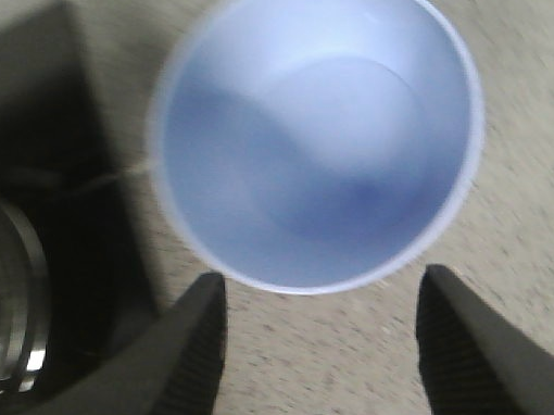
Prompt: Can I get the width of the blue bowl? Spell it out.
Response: fifteen centimetres

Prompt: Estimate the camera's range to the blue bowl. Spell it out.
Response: thirty centimetres

